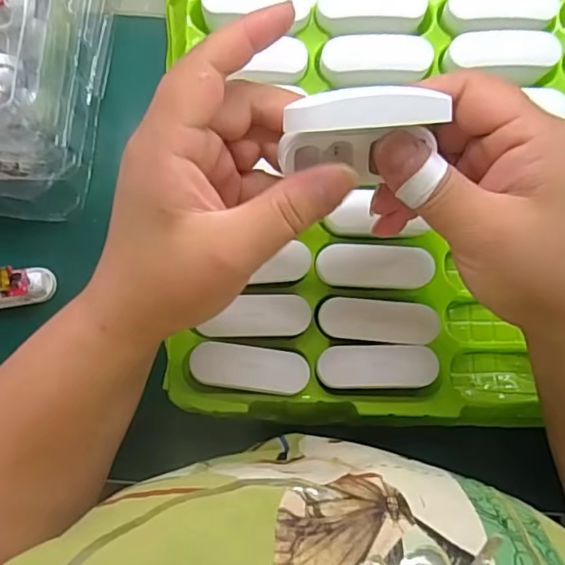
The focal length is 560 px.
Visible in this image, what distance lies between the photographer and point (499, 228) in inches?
8.58

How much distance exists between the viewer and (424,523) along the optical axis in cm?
22.2

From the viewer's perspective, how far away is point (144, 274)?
0.725 feet

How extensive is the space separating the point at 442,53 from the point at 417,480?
0.819 ft

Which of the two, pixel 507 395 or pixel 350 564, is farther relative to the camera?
pixel 507 395

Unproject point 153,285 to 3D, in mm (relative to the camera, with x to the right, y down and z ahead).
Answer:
(-52, 1, 222)

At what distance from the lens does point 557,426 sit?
289mm

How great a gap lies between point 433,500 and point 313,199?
0.134 metres

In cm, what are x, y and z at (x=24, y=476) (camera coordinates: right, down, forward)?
(-12.0, 9.0, 25.3)

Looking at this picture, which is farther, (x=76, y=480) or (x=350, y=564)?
(x=76, y=480)

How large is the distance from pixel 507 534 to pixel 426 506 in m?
0.031

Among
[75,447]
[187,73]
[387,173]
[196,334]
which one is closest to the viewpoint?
[187,73]

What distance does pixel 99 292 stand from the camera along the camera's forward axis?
0.764 feet

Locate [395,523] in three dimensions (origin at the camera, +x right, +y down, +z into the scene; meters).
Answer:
(0.044, 0.094, 0.221)

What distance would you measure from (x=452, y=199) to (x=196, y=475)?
164mm

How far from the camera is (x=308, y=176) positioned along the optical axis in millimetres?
218

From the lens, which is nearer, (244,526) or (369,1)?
(244,526)

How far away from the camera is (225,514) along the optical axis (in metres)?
0.222

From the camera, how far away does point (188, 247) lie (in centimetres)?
21.4

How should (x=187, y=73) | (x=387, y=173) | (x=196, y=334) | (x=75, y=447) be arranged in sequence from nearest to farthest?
(x=187, y=73) → (x=387, y=173) → (x=75, y=447) → (x=196, y=334)

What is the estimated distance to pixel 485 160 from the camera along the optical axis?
23.8cm

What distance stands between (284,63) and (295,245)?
109 millimetres

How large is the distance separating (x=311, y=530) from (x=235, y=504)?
0.032m
